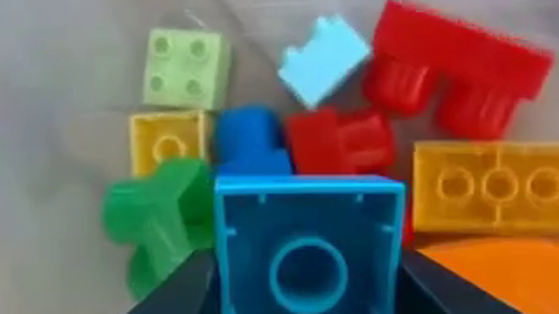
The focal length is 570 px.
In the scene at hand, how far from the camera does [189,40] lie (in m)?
0.239

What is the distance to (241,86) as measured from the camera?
25.8cm

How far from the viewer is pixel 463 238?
0.221m

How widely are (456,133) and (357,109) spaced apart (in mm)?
43

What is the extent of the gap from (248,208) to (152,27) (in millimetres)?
188

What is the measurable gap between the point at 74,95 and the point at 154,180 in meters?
0.085

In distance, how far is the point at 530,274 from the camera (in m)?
0.211

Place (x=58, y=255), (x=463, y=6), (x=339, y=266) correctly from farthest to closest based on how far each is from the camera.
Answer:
1. (x=58, y=255)
2. (x=463, y=6)
3. (x=339, y=266)

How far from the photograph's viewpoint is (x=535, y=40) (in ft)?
0.795

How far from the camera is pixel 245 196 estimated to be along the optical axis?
0.319 feet

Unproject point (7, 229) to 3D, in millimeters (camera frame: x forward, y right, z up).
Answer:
(271, -133, -35)

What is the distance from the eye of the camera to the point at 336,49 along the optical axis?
222 mm

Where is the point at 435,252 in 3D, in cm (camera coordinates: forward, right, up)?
(21.6, 5.9, -3.6)

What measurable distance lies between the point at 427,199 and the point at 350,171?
0.031 metres

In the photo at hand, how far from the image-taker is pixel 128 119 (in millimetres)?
264

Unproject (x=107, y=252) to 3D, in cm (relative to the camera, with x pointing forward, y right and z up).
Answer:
(26.4, -8.1, -4.5)

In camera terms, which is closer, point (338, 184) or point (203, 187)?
point (338, 184)

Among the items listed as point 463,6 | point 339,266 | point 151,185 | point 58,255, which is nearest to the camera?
point 339,266

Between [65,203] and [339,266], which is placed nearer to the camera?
[339,266]

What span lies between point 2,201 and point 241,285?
21.6cm

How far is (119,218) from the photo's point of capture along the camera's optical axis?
210 millimetres

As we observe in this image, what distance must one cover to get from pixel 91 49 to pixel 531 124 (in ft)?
0.653

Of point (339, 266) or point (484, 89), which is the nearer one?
point (339, 266)
